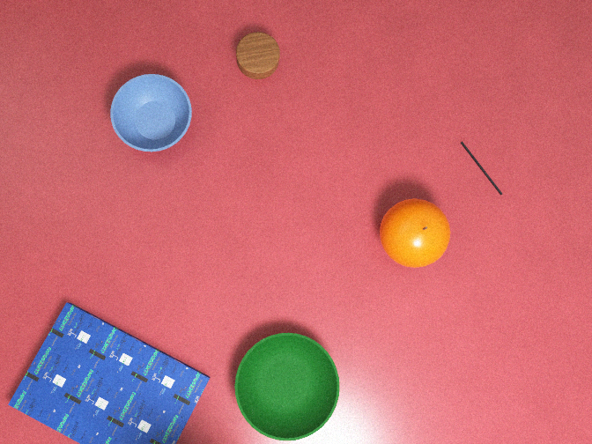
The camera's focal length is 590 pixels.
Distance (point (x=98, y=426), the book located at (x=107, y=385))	4.6 centimeters.
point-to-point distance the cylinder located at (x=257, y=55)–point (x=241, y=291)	29.0 centimeters.
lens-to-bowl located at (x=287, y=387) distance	69.2 centimeters.
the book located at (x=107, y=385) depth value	66.7 centimeters.
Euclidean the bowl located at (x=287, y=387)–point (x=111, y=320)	22.2 centimeters.
